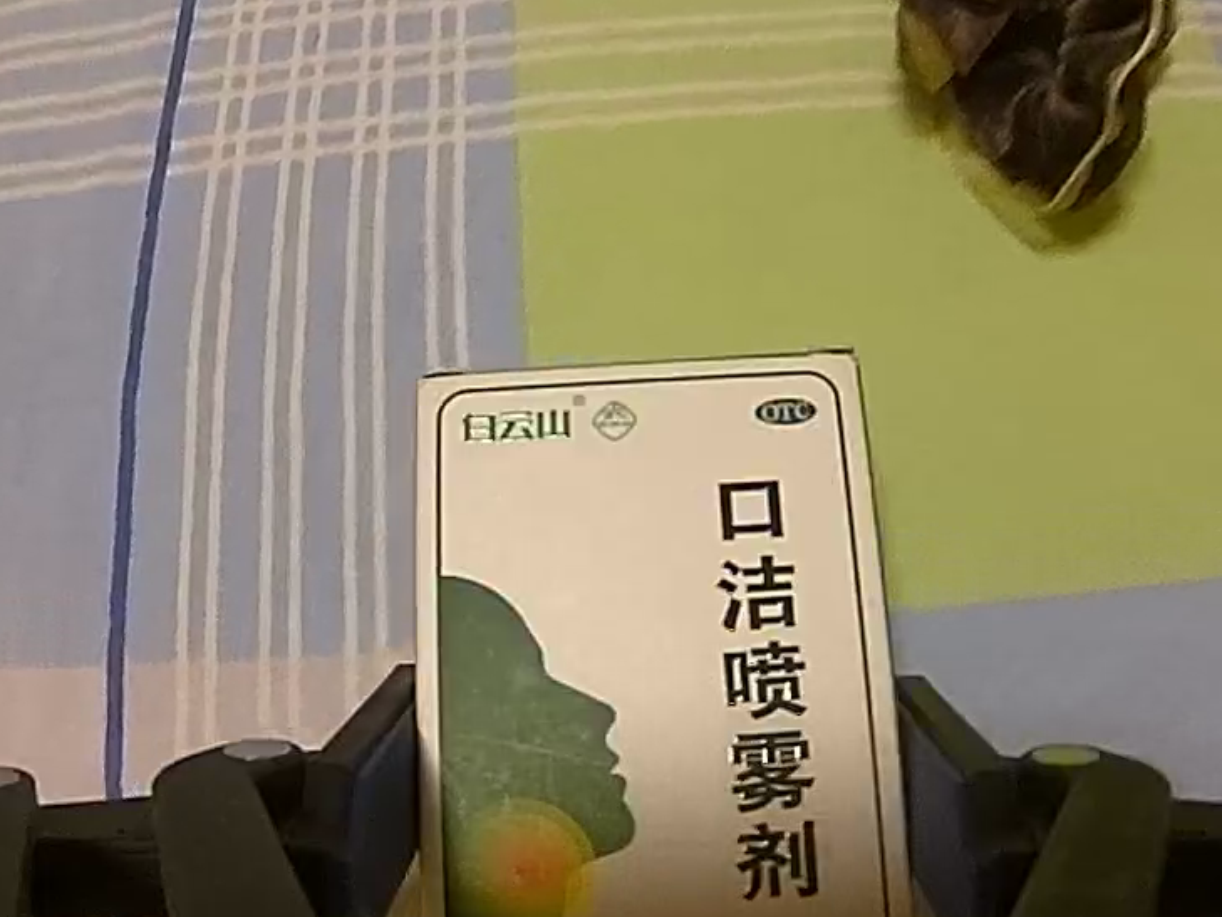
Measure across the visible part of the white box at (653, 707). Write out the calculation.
Physical size ≈ 5.2 cm
Endpoints: (420, 720), (890, 695)
Size in the image = sqrt((890 - 420)^2 + (720 - 695)^2) = 471 px
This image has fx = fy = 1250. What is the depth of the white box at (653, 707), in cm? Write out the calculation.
Depth = focal length * physical size / size in the image = 1250 * 5.2 / 471 = 13.8 cm
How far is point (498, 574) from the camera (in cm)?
14.0
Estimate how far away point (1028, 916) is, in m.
0.075
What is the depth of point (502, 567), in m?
0.141
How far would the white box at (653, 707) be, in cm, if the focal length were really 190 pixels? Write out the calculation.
Depth = focal length * physical size / size in the image = 190 * 5.2 / 471 = 2.1 cm
